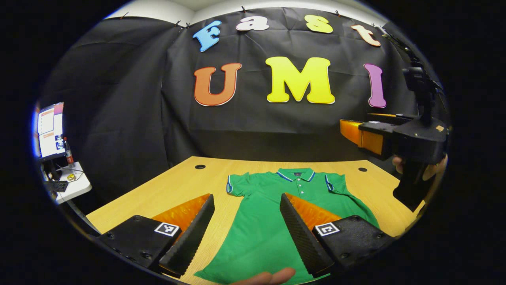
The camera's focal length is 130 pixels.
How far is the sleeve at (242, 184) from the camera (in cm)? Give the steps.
Actual size: about 9.5 cm
Opposite edges: (226, 184), (252, 184)
Size in pixels = 252 - 226 = 26 px
Distance = focal length * actual size / size in pixels = 130 * 9.5 / 26 = 47.5 cm
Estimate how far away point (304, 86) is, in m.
0.530
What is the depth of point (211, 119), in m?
0.658
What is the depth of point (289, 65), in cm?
51.4
